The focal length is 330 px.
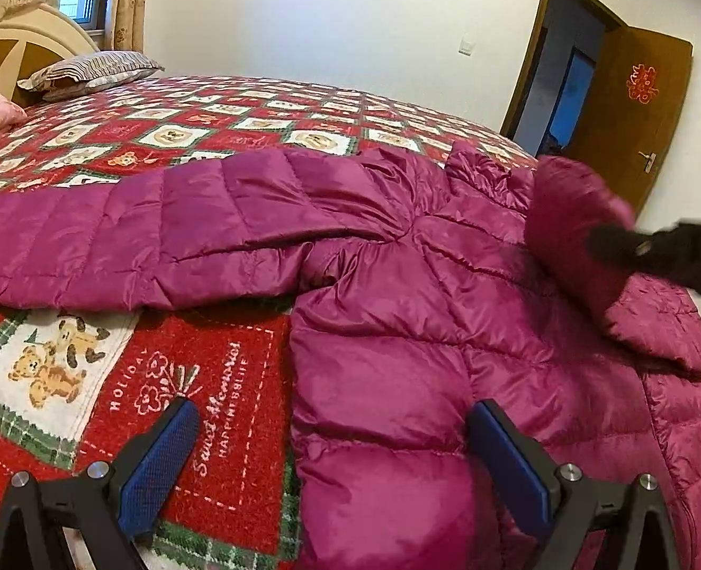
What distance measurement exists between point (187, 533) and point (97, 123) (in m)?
0.563

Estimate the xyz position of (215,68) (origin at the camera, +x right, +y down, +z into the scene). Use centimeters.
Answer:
(-82.5, -139.7, 161.3)

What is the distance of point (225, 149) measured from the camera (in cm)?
32.1

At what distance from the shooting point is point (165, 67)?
1.515m

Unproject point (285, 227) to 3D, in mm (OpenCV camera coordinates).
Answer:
(-32, -28, 157)

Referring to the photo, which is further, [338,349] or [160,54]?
[160,54]

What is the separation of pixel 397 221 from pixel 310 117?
1.332ft

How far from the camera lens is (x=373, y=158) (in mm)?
260

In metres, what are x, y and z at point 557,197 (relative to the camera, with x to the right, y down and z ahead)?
(0.125, -0.054, 0.163)

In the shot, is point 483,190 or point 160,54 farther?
point 160,54

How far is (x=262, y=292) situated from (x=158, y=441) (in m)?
0.076

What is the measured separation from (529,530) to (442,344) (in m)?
0.083

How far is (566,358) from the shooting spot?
0.464 ft

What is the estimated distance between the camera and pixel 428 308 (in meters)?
0.143

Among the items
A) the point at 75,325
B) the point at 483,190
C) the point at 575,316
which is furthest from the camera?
the point at 483,190

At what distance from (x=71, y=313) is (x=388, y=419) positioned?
14.8 centimetres

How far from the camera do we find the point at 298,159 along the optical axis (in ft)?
0.705

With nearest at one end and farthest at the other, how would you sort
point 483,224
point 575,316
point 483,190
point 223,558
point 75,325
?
point 223,558
point 75,325
point 575,316
point 483,224
point 483,190

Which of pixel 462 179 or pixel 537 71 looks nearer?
pixel 462 179

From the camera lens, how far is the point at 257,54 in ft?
5.249

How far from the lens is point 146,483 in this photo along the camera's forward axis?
6.0cm

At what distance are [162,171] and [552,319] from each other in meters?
0.282

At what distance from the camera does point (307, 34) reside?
1.562 metres
